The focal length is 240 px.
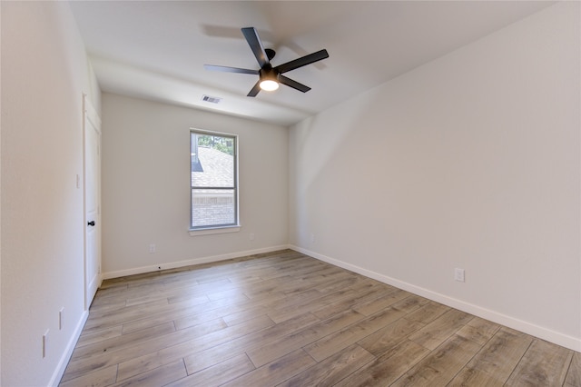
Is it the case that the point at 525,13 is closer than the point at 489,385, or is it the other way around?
the point at 489,385

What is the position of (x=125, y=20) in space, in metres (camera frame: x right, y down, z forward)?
(-1.37, -1.44, 1.96)

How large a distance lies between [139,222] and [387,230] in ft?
11.5

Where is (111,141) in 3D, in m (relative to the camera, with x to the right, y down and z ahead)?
(-2.49, -0.72, 3.27)

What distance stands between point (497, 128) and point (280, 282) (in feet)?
9.25

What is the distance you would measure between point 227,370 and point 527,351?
220 centimetres

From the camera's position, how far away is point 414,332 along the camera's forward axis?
199cm

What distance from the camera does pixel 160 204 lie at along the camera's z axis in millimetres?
3633

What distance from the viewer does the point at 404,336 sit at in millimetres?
1939

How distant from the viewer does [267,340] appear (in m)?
1.90

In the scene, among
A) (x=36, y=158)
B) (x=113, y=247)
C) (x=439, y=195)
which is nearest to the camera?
(x=36, y=158)

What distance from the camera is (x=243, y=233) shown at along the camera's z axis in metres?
4.40

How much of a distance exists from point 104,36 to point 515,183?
12.7 feet

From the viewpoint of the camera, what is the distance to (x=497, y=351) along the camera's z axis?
69.3 inches

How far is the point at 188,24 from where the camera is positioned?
6.63ft

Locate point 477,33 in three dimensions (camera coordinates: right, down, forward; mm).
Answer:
(1693, -1454, 2137)

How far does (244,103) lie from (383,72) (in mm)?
2008

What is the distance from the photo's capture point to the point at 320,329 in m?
2.05

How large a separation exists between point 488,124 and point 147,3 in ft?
10.0

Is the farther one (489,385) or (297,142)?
(297,142)

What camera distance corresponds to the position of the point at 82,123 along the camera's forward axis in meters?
2.13

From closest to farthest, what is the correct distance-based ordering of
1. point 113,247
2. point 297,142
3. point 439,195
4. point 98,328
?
point 98,328
point 439,195
point 113,247
point 297,142

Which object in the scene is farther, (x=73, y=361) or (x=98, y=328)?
(x=98, y=328)
